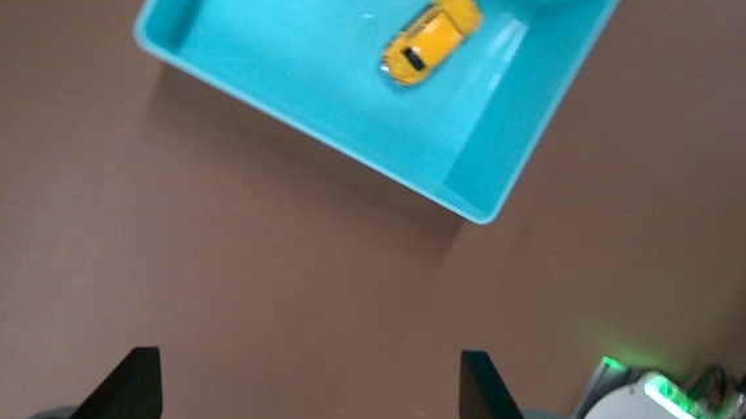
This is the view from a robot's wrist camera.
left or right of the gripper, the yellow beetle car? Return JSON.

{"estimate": "right"}

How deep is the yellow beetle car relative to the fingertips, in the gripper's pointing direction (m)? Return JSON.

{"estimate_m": 0.342}

